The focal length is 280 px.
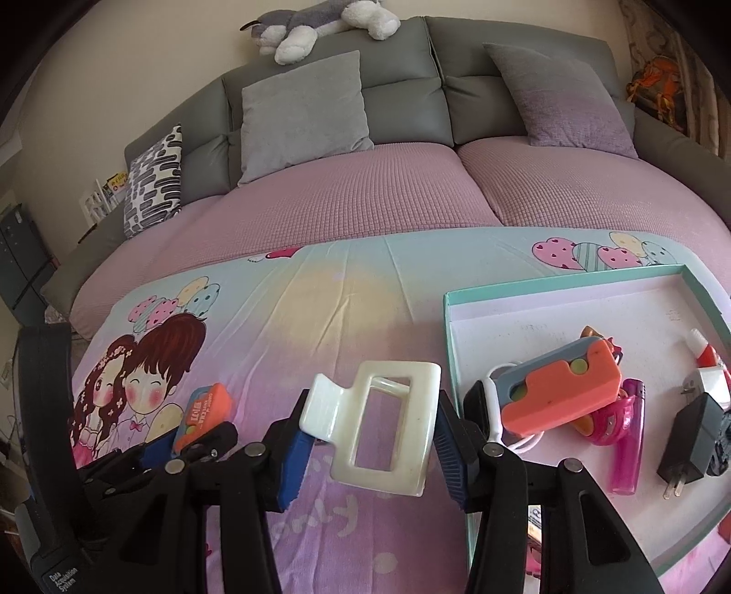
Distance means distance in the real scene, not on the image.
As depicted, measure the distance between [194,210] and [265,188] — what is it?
418 millimetres

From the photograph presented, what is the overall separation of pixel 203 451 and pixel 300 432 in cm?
8.8

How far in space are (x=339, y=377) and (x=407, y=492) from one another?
0.134m

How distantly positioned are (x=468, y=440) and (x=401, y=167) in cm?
54.3

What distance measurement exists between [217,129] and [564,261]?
1.203 m

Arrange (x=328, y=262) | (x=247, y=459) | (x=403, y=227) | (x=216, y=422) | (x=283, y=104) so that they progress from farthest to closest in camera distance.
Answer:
1. (x=283, y=104)
2. (x=403, y=227)
3. (x=328, y=262)
4. (x=216, y=422)
5. (x=247, y=459)

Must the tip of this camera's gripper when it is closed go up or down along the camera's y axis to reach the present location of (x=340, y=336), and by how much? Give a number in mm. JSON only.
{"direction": "up", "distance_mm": 25}

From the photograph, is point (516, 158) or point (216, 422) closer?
point (216, 422)

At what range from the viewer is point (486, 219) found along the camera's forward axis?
1.212 ft

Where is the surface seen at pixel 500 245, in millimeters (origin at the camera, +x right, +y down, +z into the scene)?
(141, -84, 272)

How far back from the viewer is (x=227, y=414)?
19.3 cm

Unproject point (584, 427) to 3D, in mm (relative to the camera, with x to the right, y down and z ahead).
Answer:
(121, 59, 117)

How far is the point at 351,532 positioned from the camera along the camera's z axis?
5.31 inches

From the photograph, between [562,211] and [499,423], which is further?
[562,211]

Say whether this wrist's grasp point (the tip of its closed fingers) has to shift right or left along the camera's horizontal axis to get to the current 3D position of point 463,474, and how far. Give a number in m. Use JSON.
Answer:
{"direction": "right", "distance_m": 0.025}

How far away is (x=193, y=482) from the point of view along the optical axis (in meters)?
0.061

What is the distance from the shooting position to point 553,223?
332 millimetres

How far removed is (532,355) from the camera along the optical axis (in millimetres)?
179

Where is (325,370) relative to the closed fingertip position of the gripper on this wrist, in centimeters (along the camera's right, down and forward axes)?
(-3.6, 0.1, 8.7)

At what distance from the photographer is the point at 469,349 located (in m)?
0.198

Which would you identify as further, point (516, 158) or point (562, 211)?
point (516, 158)

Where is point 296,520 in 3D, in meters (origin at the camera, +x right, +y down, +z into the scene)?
(-0.048, 0.127, 0.144)

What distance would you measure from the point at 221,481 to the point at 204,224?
0.671 m

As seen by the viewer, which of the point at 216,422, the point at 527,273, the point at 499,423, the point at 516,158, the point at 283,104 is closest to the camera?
the point at 499,423

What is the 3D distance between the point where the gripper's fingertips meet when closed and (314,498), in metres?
0.088

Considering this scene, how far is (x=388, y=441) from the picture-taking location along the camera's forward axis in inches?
6.72

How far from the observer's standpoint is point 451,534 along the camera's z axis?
0.398 feet
